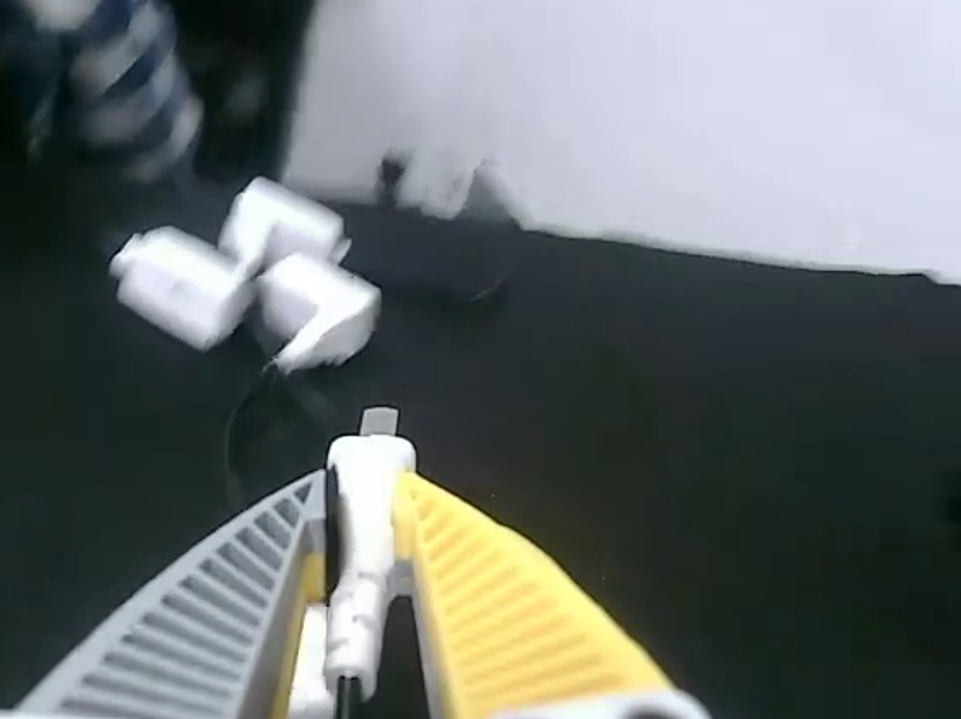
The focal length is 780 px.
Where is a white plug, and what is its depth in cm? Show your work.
Position in the image: (185, 285)
Edge pixels: (125, 246), (238, 322)
Span in the image = sqrt((238 - 125)**2 + (322 - 246)**2) = 136 px
True span ~ 6.0 cm
Distance from the camera = focal length * true span / span in the image = 780 * 6.0 / 136 = 34.4 cm
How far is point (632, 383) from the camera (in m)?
0.412
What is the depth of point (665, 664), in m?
0.279
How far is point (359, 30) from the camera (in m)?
1.482
